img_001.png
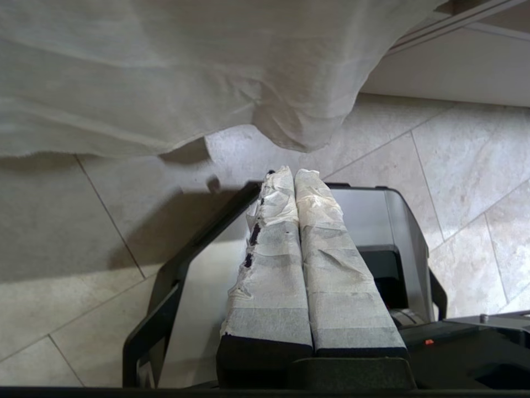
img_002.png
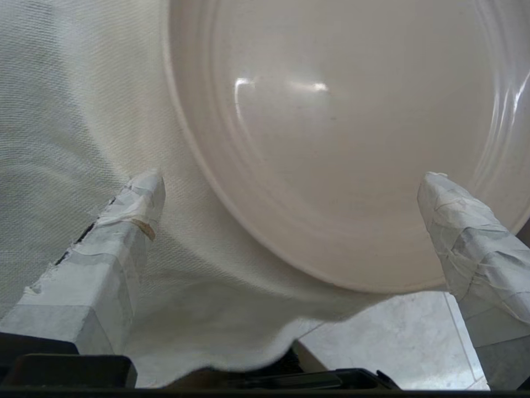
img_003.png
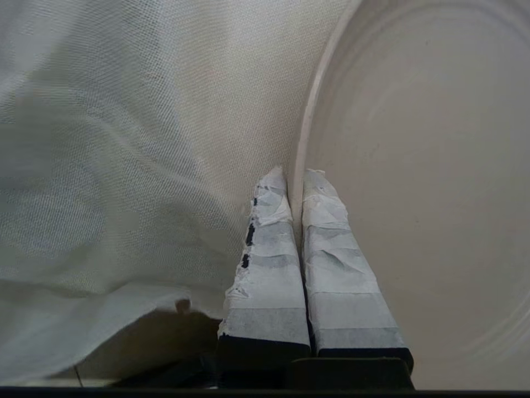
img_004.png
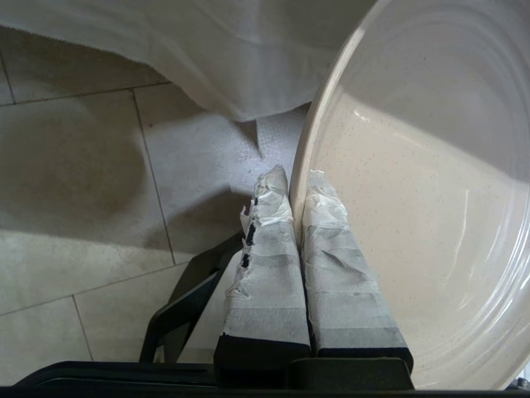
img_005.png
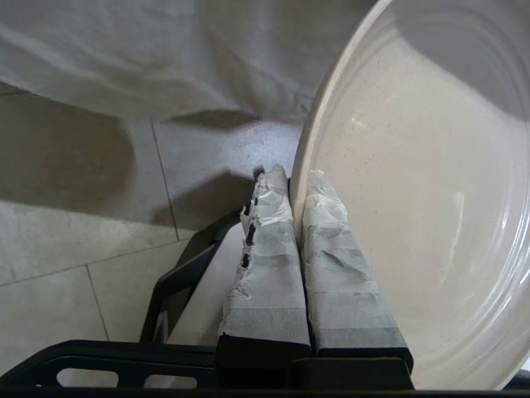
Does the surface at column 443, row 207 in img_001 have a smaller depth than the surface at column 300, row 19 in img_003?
no

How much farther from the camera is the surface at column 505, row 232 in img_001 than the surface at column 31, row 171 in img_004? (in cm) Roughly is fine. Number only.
49

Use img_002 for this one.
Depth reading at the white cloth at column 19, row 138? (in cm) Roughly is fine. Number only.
12

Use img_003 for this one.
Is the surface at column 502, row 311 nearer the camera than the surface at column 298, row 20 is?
no

